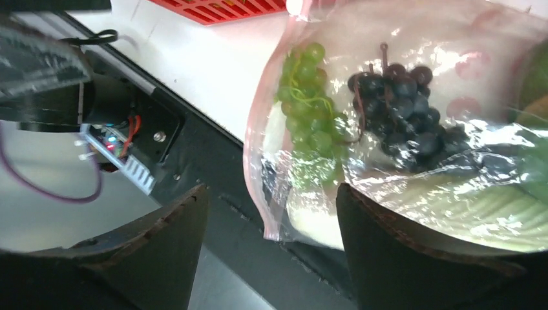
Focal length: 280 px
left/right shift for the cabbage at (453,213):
13 cm right
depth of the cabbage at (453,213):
19 cm
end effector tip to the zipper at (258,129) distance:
8 cm
